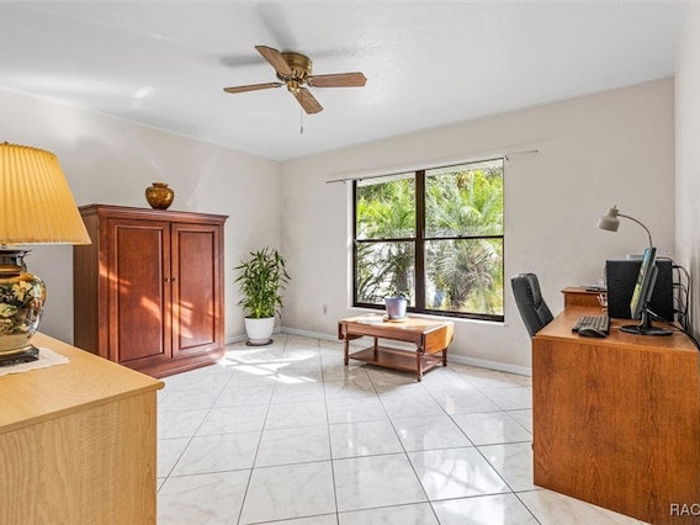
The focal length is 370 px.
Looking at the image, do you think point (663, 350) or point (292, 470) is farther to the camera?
point (292, 470)

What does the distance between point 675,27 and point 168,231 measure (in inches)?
162

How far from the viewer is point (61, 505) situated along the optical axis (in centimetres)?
94

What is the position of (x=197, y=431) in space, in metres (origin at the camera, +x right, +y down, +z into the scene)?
(-0.97, 1.09, 2.42)

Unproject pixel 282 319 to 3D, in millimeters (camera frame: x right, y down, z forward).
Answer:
(-960, 833, 5393)

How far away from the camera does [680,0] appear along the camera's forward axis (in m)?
1.93

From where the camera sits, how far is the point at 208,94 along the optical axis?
323cm

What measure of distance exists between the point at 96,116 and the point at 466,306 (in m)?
4.10

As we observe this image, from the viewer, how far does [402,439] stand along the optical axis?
88.5 inches

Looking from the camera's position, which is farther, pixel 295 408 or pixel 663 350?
pixel 295 408

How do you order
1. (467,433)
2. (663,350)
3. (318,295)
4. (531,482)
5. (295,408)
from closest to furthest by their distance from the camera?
(663,350) → (531,482) → (467,433) → (295,408) → (318,295)

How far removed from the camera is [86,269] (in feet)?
10.6

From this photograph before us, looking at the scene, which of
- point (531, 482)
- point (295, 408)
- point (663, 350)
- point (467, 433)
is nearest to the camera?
point (663, 350)

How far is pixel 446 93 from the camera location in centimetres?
310

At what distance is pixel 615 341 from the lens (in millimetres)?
1593

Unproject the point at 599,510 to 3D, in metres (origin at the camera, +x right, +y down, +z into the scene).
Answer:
(1.10, 1.09, 1.56)

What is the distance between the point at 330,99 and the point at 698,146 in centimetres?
258

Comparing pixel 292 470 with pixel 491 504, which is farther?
pixel 292 470

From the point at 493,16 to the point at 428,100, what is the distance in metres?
1.15

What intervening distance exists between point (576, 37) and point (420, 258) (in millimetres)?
2409

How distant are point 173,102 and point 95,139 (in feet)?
2.93

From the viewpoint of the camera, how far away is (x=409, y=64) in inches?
105

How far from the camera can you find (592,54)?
8.08ft
